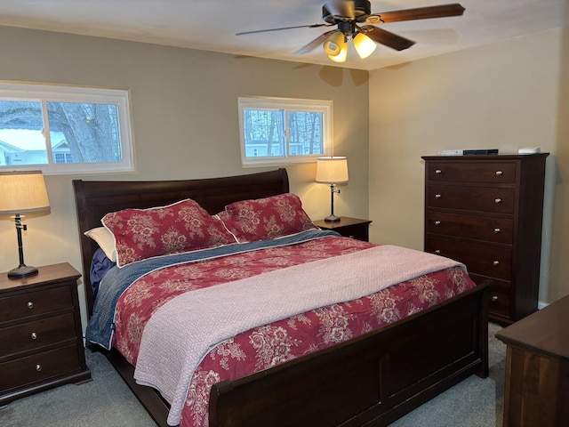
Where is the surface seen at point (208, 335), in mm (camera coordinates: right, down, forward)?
(-309, 498, 1682)

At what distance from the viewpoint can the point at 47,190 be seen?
3.05m

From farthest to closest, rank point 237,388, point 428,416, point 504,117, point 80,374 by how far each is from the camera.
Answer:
point 504,117 > point 80,374 > point 428,416 > point 237,388

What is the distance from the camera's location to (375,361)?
2.04 metres

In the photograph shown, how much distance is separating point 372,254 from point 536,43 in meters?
2.30

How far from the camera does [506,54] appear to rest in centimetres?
356

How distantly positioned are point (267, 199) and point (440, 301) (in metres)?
1.79

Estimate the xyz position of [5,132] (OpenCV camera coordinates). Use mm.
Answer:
(-1991, -575, 2951)

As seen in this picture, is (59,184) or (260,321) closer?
(260,321)

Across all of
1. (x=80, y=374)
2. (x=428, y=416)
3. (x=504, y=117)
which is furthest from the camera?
(x=504, y=117)

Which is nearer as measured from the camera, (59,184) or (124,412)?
(124,412)

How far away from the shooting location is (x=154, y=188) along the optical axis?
3410 mm

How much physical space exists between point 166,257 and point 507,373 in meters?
2.15

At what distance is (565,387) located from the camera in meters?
1.27

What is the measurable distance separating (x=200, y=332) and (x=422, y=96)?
3.54m

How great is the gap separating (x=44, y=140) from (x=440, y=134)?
3.55 meters

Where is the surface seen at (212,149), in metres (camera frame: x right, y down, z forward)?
(-0.66, -0.58, 3.79)

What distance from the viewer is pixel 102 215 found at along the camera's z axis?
3.19 m

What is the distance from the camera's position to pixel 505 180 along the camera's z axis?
3205mm

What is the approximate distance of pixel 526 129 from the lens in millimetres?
3510

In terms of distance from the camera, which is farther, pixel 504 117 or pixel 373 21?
pixel 504 117

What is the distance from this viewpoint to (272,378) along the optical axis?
1.64 m

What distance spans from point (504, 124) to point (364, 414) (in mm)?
2868
